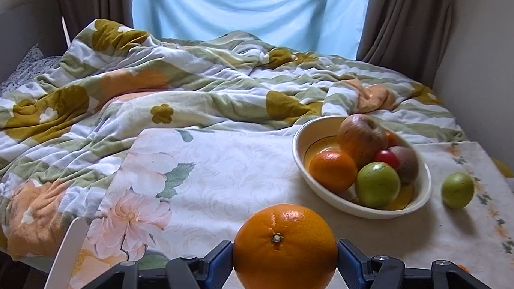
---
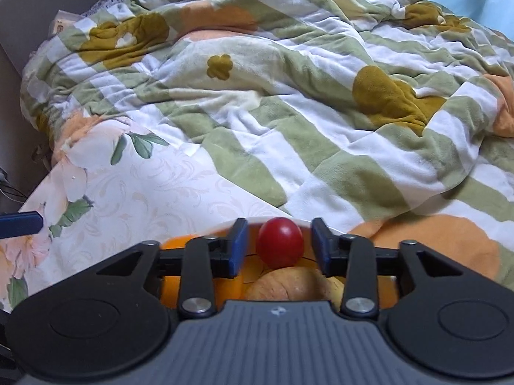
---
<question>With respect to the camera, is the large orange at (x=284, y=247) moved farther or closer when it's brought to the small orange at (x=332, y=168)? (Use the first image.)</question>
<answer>farther</answer>
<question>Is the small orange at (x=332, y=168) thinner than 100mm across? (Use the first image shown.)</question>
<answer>yes</answer>
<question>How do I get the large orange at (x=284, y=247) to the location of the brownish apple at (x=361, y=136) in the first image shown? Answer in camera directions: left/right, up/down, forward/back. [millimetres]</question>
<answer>94mm to the right, then 85mm up, then 216mm forward</answer>
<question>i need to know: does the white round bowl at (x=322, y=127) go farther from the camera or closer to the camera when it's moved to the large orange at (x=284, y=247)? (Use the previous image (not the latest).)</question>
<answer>closer</answer>
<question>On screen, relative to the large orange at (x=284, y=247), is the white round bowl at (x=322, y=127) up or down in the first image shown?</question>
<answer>up</answer>
